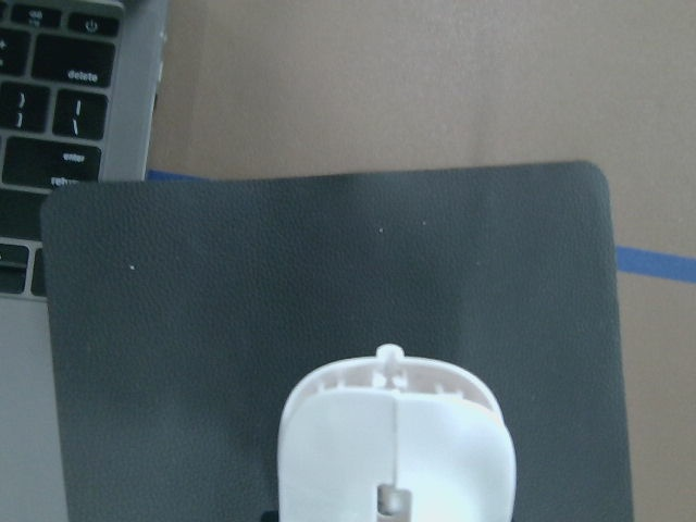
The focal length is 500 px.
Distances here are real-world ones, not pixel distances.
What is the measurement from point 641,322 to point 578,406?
1.69 inches

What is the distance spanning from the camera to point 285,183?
0.618ft

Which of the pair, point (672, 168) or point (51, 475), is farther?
point (672, 168)

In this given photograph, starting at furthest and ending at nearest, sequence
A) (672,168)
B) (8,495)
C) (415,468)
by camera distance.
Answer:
1. (672,168)
2. (8,495)
3. (415,468)

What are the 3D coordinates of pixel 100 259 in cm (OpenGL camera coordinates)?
(-8.9, 0.1, -18.1)

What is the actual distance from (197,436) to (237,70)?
13.8cm

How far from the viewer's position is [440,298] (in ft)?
0.63

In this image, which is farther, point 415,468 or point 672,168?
point 672,168

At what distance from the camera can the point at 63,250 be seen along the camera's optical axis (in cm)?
17.9

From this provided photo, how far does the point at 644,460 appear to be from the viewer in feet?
0.67

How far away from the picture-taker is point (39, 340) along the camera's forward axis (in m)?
0.18

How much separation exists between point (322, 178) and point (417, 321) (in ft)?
0.21

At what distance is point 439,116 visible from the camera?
19.8cm

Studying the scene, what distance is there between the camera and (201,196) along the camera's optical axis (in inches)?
7.29

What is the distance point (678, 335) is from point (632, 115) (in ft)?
0.30

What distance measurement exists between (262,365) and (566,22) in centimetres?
18.1

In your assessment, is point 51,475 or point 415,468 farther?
point 51,475

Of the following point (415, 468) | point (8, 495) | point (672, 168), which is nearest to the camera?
point (415, 468)

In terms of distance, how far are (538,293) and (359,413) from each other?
0.10 m

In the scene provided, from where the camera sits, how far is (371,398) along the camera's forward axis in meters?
0.14

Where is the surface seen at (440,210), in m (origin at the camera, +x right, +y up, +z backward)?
(0.036, 0.020, -0.193)

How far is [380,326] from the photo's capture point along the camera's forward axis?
190 millimetres

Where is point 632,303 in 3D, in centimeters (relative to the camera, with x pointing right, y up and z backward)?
(11.5, -1.6, -20.3)
